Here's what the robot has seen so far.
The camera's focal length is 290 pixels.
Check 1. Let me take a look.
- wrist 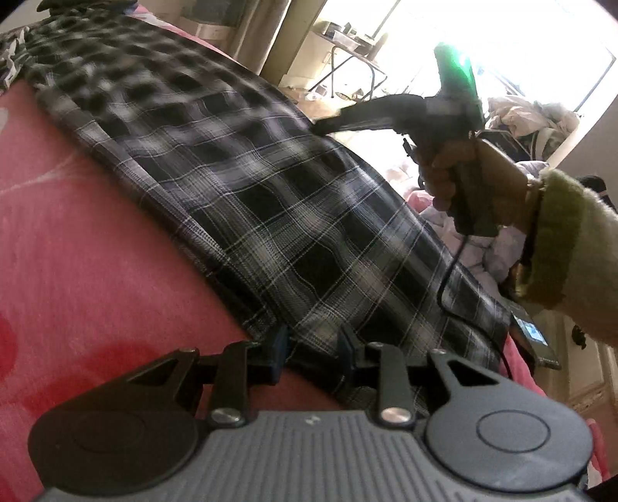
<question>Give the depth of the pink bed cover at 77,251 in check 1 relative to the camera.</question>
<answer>11 cm</answer>
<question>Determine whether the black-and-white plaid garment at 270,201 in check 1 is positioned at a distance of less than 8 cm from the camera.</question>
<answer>No</answer>
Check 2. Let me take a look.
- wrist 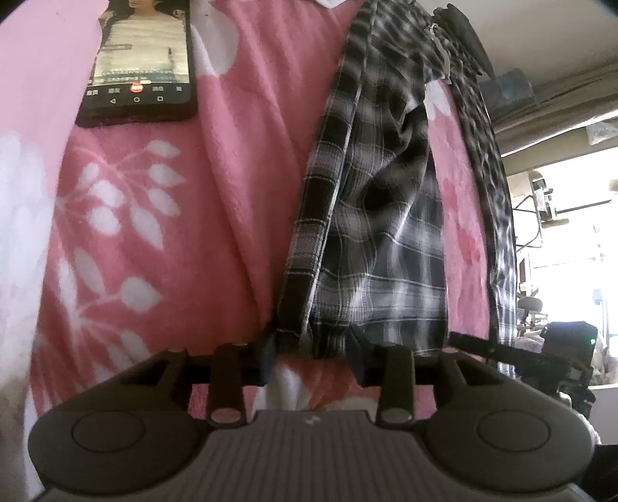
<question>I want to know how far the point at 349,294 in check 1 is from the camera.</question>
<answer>18 cm</answer>
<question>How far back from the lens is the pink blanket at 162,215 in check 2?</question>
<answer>12 cm</answer>
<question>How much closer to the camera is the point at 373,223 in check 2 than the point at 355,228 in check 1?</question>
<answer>3 cm</answer>
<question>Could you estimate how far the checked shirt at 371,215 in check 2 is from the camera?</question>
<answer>19 cm</answer>
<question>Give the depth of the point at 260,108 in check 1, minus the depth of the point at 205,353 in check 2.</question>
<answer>14 cm</answer>
